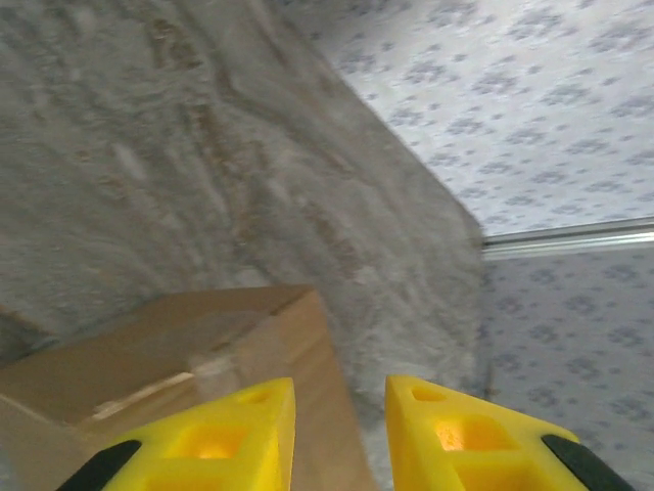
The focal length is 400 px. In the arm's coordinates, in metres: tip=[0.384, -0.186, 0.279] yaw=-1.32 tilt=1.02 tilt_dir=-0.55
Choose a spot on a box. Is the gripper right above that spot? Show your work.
Box: at (189, 348)
Going straight down, the gripper lands at: (114, 362)
Gap right in the picture ≈ 0.021 m
Gap up in the picture ≈ 0.007 m
Picture right, in the arm's axes = (cos(yaw), sin(yaw)) = (cos(-1.32), sin(-1.32)) = (0.248, -0.969)
Picture up, in the arm's axes = (-sin(yaw), cos(yaw)) = (0.969, 0.248)
Move = gap right · picture right + gap up · picture up = 0.021 · (0.248, -0.969) + 0.007 · (0.969, 0.248) = (0.012, -0.019) m
Target = tip + move = (0.384, -0.186) + (0.012, -0.019) = (0.396, -0.205) m
Distance to move = √(0.012² + (-0.019)²) = 0.022 m
Lined up (within 0.02 m)? 0.022 ≥ 0.02, so no
